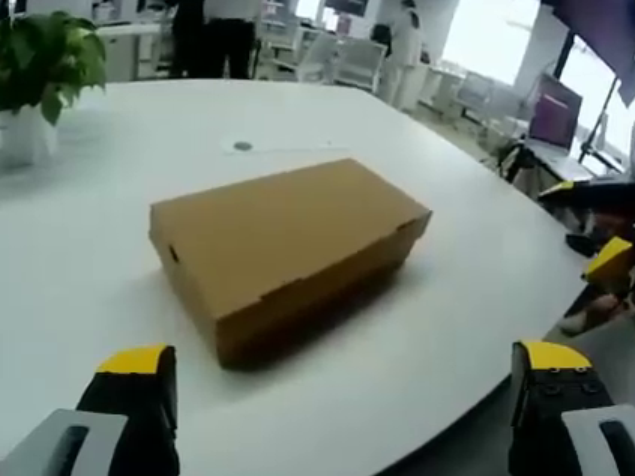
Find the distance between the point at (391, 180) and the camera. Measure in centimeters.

Around 64.5 cm

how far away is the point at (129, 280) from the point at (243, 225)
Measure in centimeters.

Around 16.5 cm

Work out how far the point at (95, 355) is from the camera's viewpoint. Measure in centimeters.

Around 24.4 cm

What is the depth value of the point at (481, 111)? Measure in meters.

Around 4.031 m

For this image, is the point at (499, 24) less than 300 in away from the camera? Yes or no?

Yes

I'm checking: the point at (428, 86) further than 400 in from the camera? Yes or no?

No

